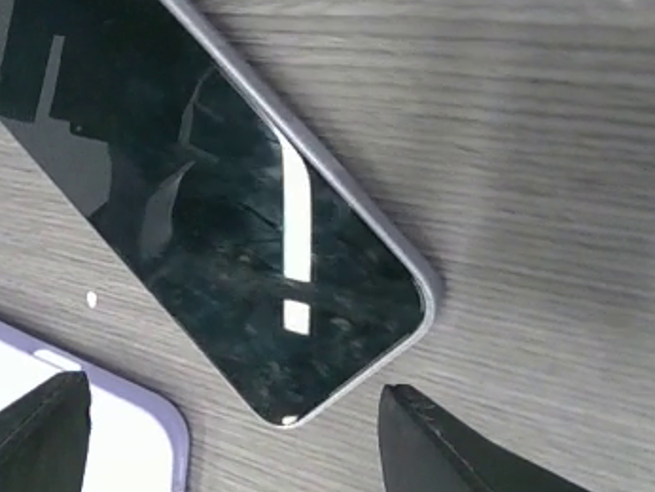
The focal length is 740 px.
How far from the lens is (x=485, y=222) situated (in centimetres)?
17.2

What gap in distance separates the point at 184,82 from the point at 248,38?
0.019 meters

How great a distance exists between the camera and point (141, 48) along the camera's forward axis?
0.613 feet

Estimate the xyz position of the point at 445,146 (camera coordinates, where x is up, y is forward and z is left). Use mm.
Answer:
(22, 171, -26)

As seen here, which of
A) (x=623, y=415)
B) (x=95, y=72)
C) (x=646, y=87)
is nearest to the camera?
(x=646, y=87)

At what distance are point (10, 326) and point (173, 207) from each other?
0.336 feet

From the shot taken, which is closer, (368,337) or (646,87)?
(646,87)

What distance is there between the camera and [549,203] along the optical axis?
0.165 m

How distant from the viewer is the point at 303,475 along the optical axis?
219mm

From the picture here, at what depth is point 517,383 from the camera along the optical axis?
7.09 inches

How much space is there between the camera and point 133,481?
256 millimetres

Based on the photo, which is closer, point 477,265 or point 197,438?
point 477,265

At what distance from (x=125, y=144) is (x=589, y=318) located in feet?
0.406

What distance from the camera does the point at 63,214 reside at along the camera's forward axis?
23.1cm

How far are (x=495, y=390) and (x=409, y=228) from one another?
4.5 cm

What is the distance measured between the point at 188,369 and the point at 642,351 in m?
0.128

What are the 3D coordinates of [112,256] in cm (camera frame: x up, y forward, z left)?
(-0.3, 22.7, 6.7)

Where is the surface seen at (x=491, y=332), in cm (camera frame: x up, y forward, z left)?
(-2.1, 17.9, -3.8)

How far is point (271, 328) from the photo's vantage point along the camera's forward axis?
0.197 meters

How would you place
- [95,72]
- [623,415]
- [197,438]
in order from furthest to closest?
[197,438] → [95,72] → [623,415]

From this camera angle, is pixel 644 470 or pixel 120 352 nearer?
pixel 644 470

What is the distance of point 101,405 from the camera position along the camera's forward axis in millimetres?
251

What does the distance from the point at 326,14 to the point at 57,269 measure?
12.7 cm
